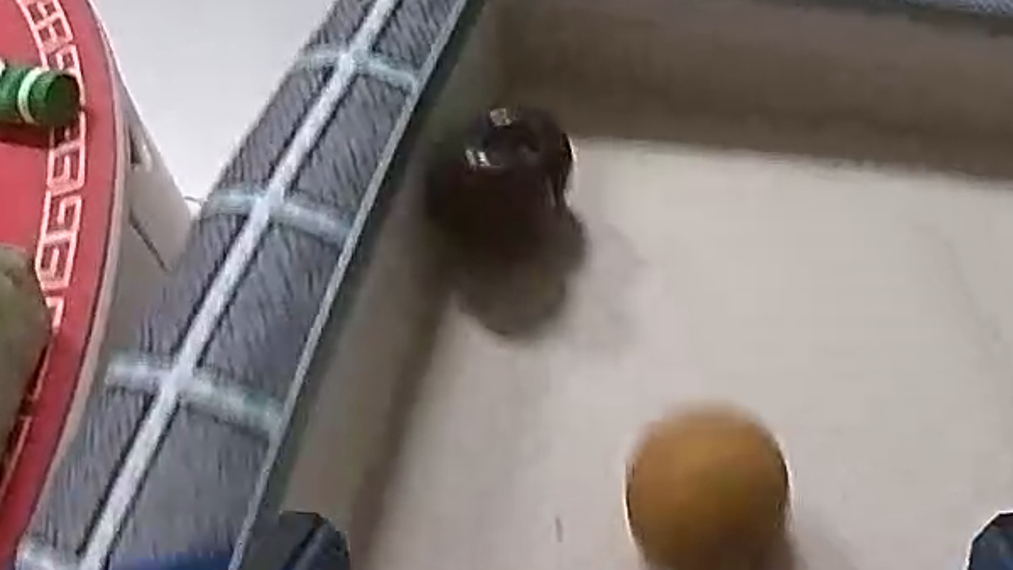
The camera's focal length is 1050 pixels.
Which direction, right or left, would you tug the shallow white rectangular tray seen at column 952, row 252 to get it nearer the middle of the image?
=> left
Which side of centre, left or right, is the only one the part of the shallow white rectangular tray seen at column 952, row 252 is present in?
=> right
